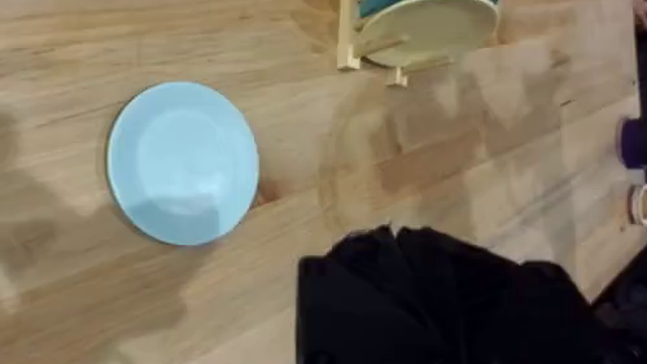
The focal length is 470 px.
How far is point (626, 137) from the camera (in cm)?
86.8
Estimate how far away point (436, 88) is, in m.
0.524
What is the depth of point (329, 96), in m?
0.427
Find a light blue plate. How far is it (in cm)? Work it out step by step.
Pixel: (182, 154)
Edges: (183, 82), (183, 244)
Apparent size = 244 - 82 = 162 px
Actual size ~ 11.4 cm
Depth = focal length * actual size / apparent size = 470 * 11.4 / 162 = 33.1 cm
